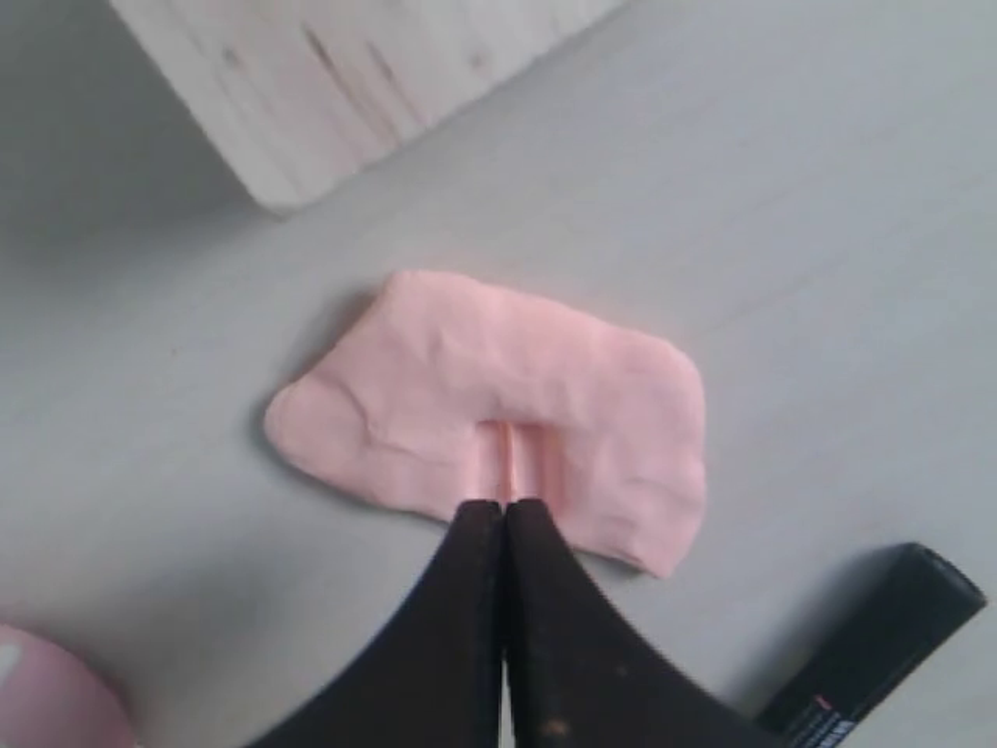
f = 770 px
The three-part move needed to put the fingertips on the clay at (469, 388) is 0.6 centimeters to the left, 1.5 centimeters up and 3.1 centimeters forward.
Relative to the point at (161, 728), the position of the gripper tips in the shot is higher.
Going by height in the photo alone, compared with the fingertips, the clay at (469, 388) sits higher.
